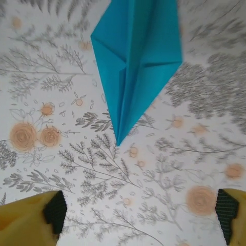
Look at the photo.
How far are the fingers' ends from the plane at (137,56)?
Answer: Estimated at 19.6 centimeters.
